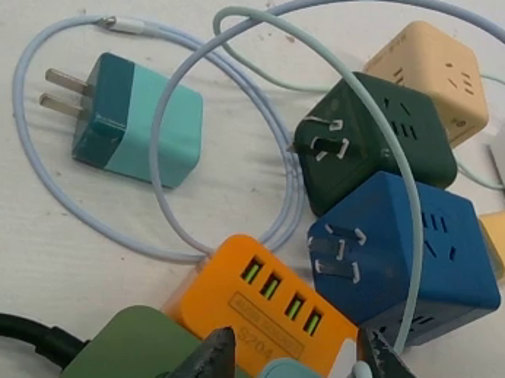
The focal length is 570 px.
Quick one: in the image, is the tan cube seen at (423, 60) right of the dark green cube seen at (336, 164) or left of it?
Right
In the frame, is the teal charger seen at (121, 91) right or left of the jaws?
Left
Image-space vertical direction needed to move the dark green cube seen at (336, 164) onto the teal charger: up or down?
Up
Judging by the image, which way, down or up, should the dark green cube seen at (336, 164) go to reach the tan cube seen at (423, 60)?
Up
